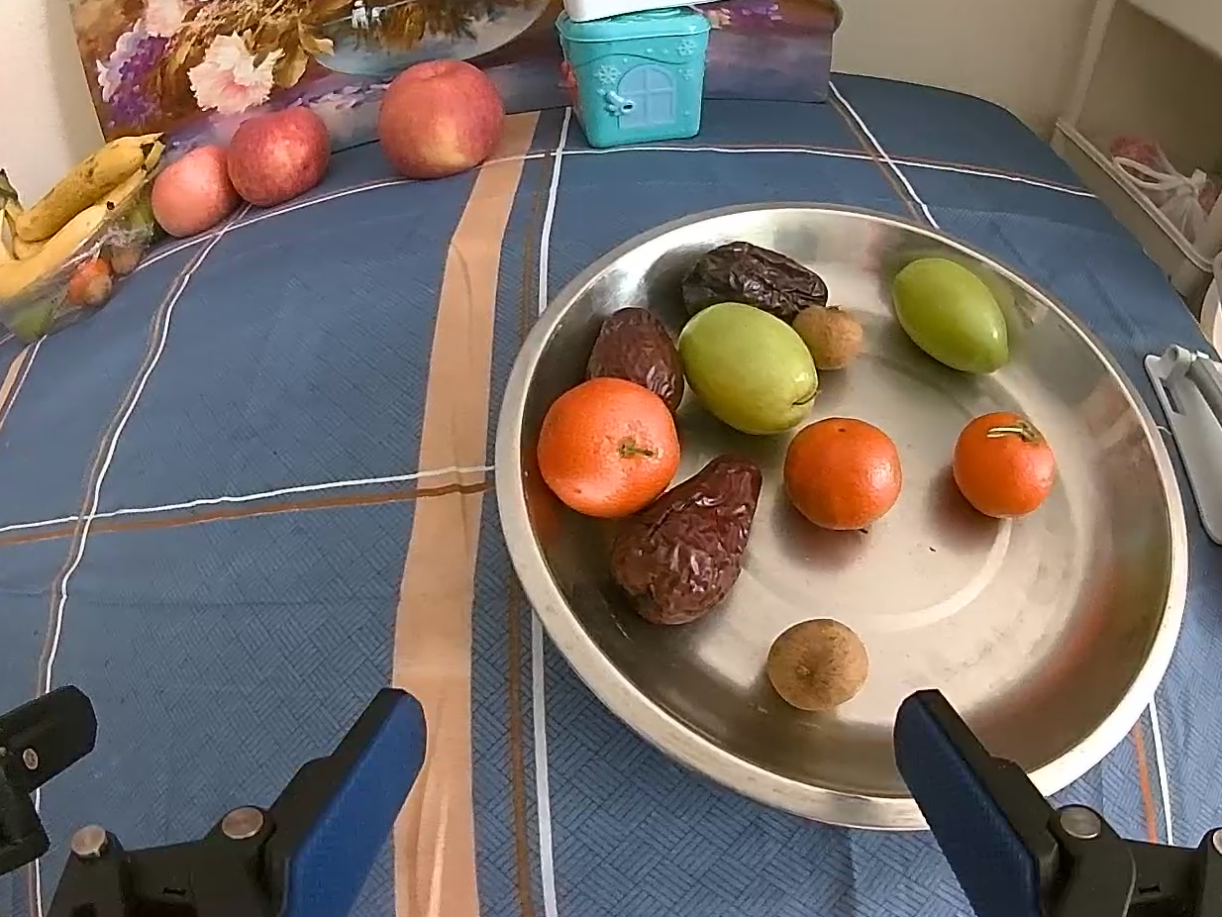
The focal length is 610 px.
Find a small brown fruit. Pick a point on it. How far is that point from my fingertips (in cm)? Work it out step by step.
Where the fingertips would meet: pixel (660, 695), depth: about 12.9 cm
Small brown fruit: pixel (815, 662), depth: about 14.7 cm
Ahead = object depth - fingertip depth = 14.7 - 12.9 = 1.8 cm
Right of the fingertips: about 3.9 cm
Down from the fingertips: about -0.3 cm
Total distance = sqrt(ahead^2 + right^2 + down^2) = sqrt(1.8^2 + 3.9^2 + (-0.3)^2) = 4.3 cm
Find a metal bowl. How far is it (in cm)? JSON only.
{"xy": [1046, 622], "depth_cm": 16.9}
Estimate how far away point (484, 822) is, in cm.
14.7
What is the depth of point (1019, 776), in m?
0.073
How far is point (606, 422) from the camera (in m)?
0.157
